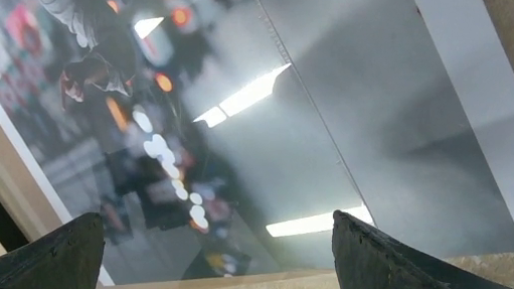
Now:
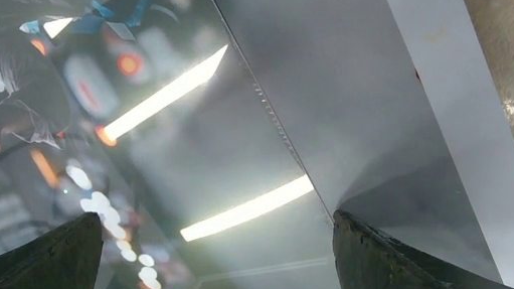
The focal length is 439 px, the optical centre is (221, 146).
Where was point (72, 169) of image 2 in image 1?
[138, 114]
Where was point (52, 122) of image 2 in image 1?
[122, 72]
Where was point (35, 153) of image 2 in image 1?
[110, 100]
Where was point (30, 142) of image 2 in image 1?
[106, 91]
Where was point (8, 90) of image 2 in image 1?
[90, 45]
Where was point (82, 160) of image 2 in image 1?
[145, 105]
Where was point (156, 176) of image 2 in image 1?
[203, 118]
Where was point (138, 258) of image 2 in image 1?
[189, 196]
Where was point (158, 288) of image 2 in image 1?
[206, 226]
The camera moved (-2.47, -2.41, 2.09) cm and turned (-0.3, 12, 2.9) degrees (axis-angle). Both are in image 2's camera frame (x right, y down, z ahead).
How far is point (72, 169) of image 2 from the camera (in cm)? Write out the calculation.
In image 1: (138, 114)
Lens distortion: small
Without the rotation = (138, 114) rotated by (0.3, -12, -2.9) degrees = (36, 116)
Disparity in y = 116 − 169 = -53 px
Pixels from centre = 116 − 146 = -30 px
Depth = (focal length × move down − pixels from centre × move ahead) ÷ disparity = (439 × (-2.41) − (-30) × 2.09) ÷ (-53) = (-1057.99 − (-62.7)) ÷ (-53) = -995.29 ÷ (-53) = 18.8 cm
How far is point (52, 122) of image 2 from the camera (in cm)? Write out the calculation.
In image 1: (122, 72)
Lens distortion: small
Without the rotation = (122, 72) rotated by (0.3, -12, -2.9) degrees = (15, 72)
Disparity in y = 72 − 122 = -50 px
Pixels from centre = 72 − 146 = -74 px
Depth = (focal length × move down − pixels from centre × move ahead) ÷ disparity = (439 × (-2.41) − (-74) × 2.09) ÷ (-50) = (-1057.99 − (-154.66)) ÷ (-50) = -903.33 ÷ (-50) = 18.1 cm
